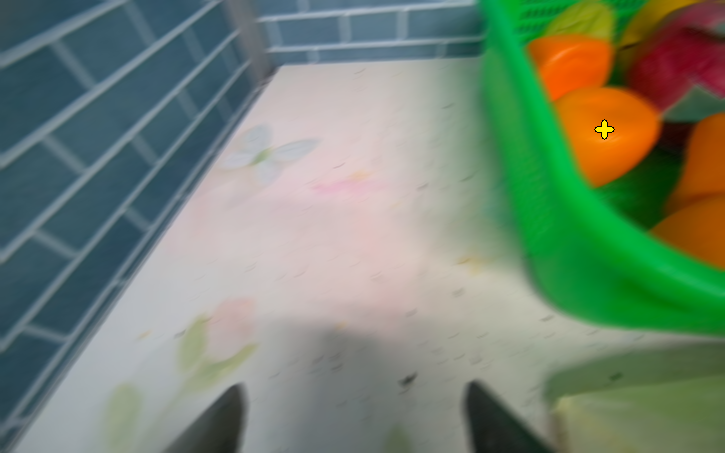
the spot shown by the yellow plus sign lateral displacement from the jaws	Right by 6.9 inches
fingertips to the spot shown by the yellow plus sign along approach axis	5.0 inches
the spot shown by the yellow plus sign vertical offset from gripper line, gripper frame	Up by 3.0 inches
